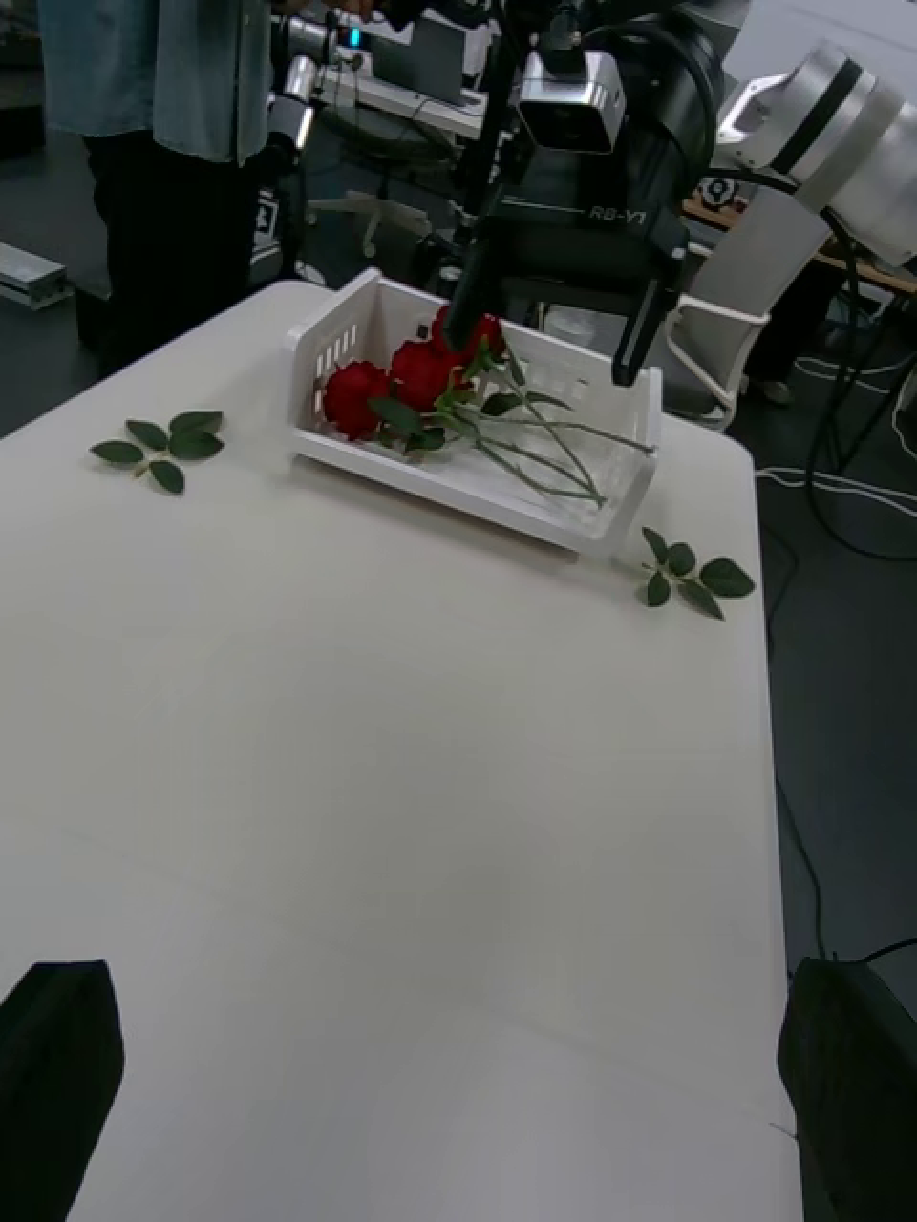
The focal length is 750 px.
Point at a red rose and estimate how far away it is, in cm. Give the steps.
Pixel: (348, 396)
Opposite edges: (343, 432), (365, 361)
Apparent size = √((365 - 343)² + (432 - 361)²) = 74 px
True size ≈ 7.5 cm
Distance = focal length × true size / apparent size = 750 × 7.5 / 74 = 76.0 cm
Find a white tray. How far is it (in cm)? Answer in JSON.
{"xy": [371, 316], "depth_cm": 87.9}
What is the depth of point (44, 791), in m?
0.44
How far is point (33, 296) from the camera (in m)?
2.33
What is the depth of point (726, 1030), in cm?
43.7
